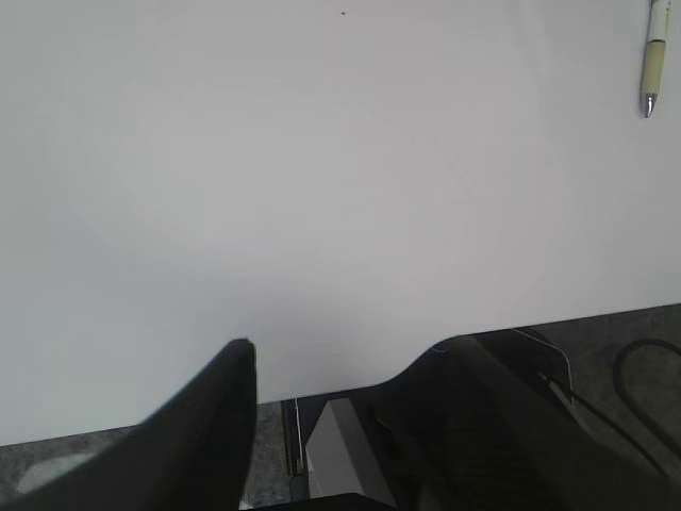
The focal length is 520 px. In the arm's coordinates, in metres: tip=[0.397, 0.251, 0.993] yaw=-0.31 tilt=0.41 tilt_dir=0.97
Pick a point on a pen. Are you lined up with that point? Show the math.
Pen: pixel (646, 93)
Spot straight below the gripper: (302, 294)
Offset right in the picture ≈ 0.239 m
Offset up in the picture ≈ 0.142 m
Picture right, in the arm's axes = (cos(yaw), sin(yaw)) = (cos(-0.31), sin(-0.31)) = (0.952, -0.305)
Picture up, in the arm's axes = (-sin(yaw), cos(yaw)) = (0.305, 0.952)
Move = offset right × picture right + offset up × picture up = 0.239 × (0.952, -0.305) + 0.142 × (0.305, 0.952) = (0.271, 0.062) m
Goal = tip + move = (0.397, 0.251) + (0.271, 0.062) = (0.668, 0.313) m
Length of the move = √(0.271² + 0.062²) = 0.278 m
Lined up (within 0.02 m)? 0.278 ≥ 0.02, so no
